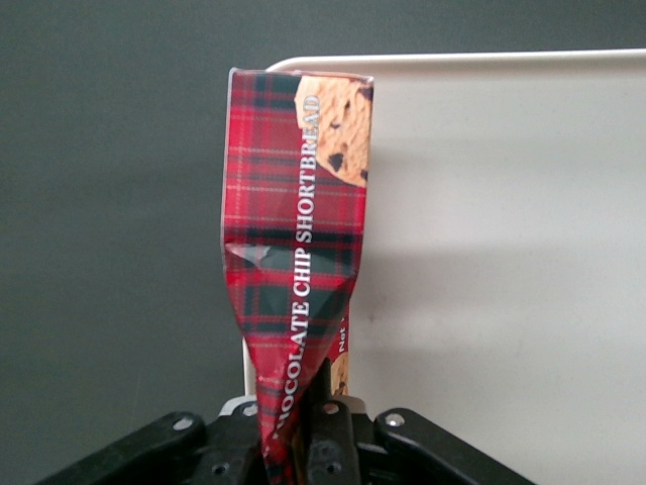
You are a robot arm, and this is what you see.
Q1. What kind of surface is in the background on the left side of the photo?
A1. It is a plain, dark grey-green surface.

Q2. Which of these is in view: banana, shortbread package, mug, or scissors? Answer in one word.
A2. Shortbread

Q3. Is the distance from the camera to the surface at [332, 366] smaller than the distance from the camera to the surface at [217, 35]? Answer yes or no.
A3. yes

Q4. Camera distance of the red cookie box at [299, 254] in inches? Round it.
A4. 4 inches

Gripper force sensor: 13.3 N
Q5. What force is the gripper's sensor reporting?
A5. The gripper's force sensor reads 13.3 N.

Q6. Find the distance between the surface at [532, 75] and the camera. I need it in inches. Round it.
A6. 7 inches

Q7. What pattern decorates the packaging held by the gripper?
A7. Red and dark green tartan plaid

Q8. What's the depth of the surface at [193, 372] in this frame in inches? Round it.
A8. 9 inches

